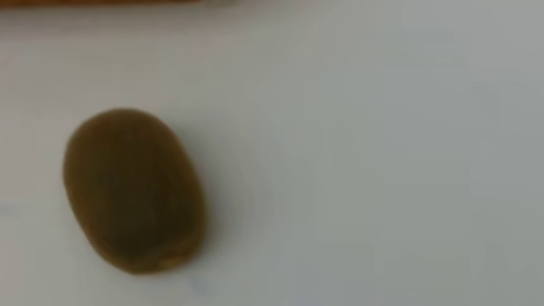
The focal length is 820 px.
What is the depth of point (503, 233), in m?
0.381
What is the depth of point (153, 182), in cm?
34.4
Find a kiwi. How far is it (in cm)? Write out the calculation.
Pixel: (133, 188)
Opposite edges: (96, 114), (173, 269)
Size in the image = √((173 − 96)² + (269 − 114)²) = 173 px
Actual size ≈ 7.6 cm
Distance = focal length × actual size / size in the image = 820 × 7.6 / 173 = 36.0 cm
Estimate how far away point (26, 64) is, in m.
0.417
